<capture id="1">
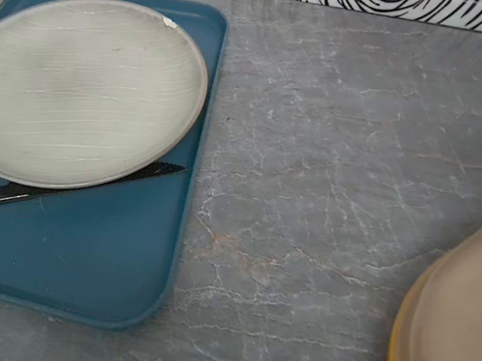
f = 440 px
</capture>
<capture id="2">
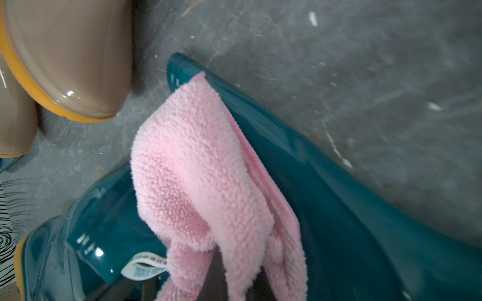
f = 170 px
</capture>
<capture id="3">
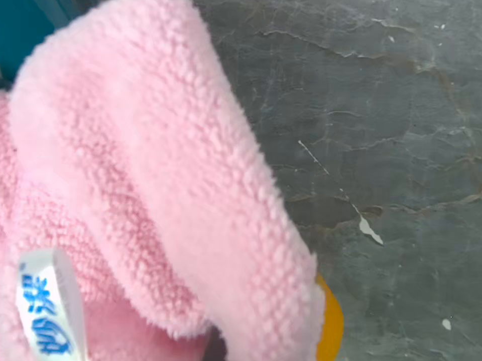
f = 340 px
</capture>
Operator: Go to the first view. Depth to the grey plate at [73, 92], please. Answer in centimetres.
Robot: About 32.6 cm from the camera.
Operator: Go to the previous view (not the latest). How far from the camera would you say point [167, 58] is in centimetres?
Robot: The camera is 16.4 cm from point [167, 58].
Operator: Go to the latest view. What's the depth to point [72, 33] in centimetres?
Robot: Maybe 7.4 cm.
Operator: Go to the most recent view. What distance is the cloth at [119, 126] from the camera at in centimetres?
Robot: Roughly 7.4 cm.
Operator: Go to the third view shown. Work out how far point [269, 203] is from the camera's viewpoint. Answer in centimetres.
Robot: That's 6.6 cm.
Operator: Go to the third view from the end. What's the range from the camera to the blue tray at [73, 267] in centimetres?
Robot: About 25.8 cm.
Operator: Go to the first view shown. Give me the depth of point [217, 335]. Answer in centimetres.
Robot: About 25.6 cm from the camera.
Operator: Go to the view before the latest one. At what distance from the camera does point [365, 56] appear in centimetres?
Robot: About 9.9 cm.
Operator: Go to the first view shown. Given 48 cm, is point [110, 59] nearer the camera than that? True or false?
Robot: True.
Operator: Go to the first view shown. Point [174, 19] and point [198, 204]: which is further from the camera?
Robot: Looks like point [174, 19].
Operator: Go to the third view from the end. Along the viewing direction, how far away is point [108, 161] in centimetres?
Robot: About 28.7 cm.
